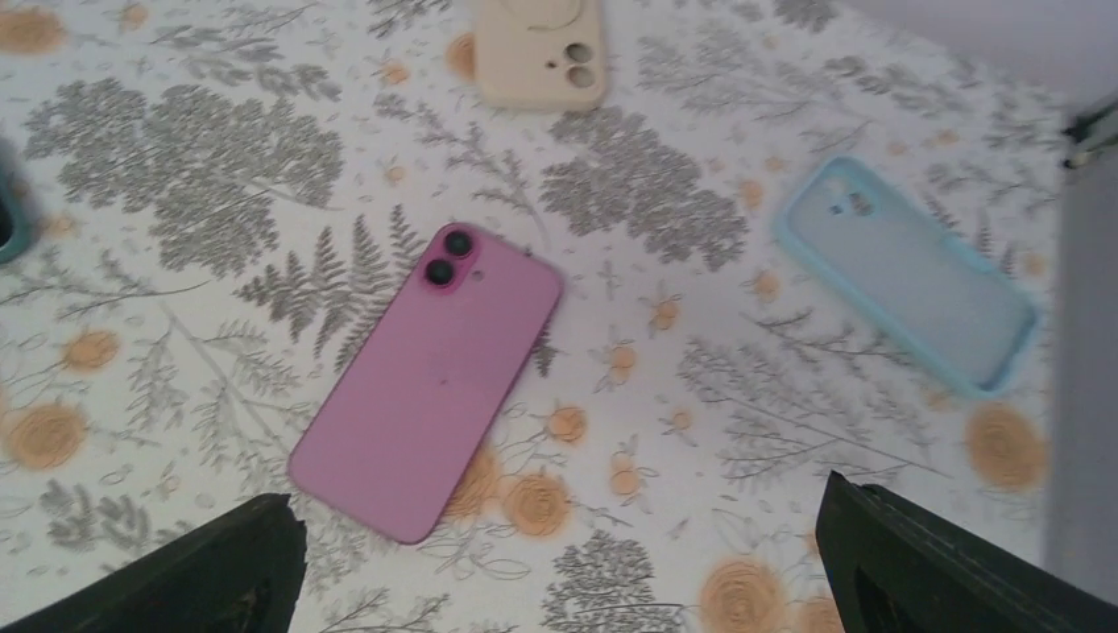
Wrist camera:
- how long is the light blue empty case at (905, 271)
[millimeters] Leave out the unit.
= 154
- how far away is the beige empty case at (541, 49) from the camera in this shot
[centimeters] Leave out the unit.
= 33.3
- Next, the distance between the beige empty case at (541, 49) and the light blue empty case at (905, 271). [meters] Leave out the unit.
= 0.250
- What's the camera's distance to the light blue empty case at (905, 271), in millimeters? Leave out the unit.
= 329
